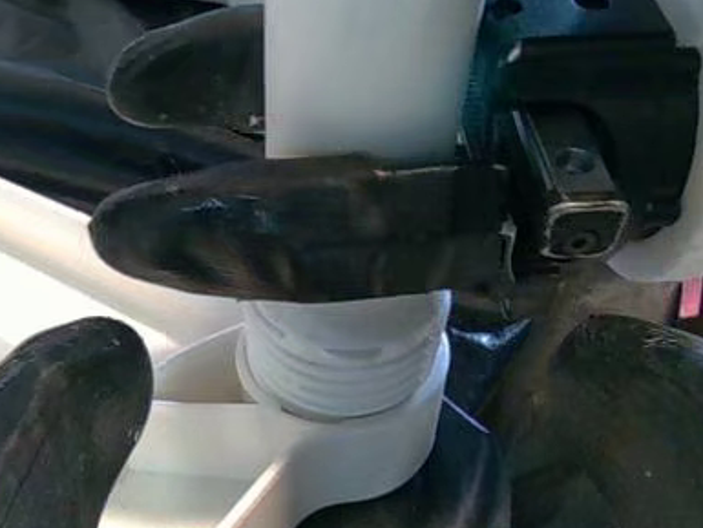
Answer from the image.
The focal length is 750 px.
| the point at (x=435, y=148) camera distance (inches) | 5.4 |
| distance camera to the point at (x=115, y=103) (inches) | 7.0 |
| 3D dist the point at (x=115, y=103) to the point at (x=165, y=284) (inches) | 2.5 |
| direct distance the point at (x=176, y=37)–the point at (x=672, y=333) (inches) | 5.2 |
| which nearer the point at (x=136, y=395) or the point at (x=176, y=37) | point at (x=136, y=395) |
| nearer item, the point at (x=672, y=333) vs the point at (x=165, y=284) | point at (x=672, y=333) |
